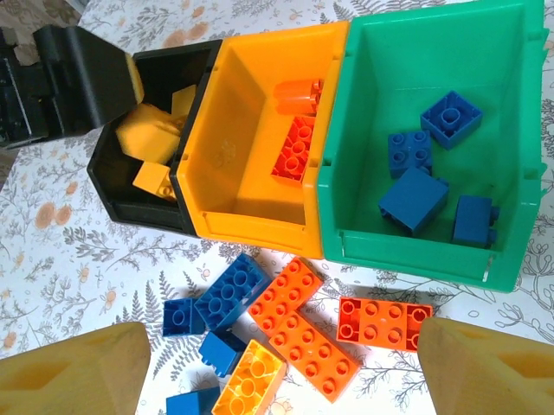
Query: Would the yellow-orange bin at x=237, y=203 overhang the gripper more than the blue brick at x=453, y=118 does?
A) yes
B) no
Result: A)
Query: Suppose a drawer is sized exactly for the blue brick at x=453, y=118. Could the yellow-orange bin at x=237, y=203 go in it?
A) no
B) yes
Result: A)
